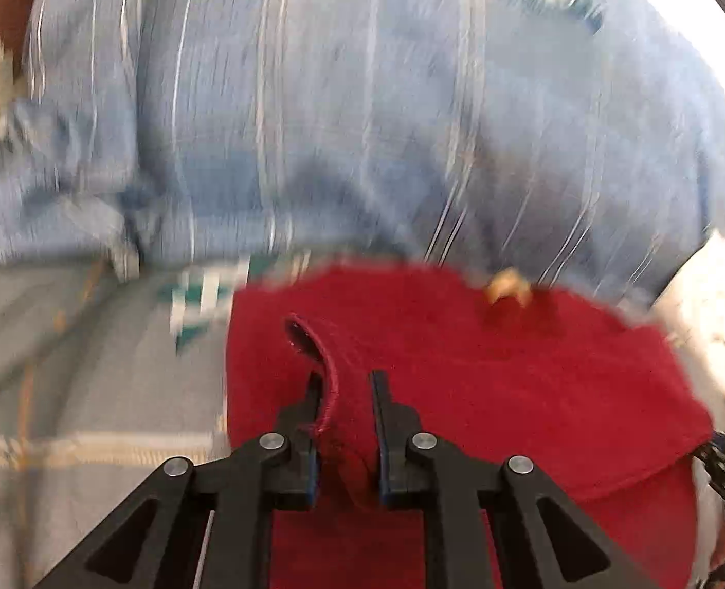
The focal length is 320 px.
Question: Camera distance of the spot at (530, 188)?
Answer: About 9.9 in.

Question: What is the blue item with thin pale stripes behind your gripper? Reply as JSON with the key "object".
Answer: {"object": "striped cloth"}

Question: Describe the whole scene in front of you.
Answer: Your black gripper is pinching a fold of a dark red cloth. Behind it is a rumpled blue fabric with thin pale stripes, and a greyish fabric with tan lines lies to the left. Part of something whitish shows at the right edge.

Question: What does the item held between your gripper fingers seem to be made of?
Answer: Soft fabric

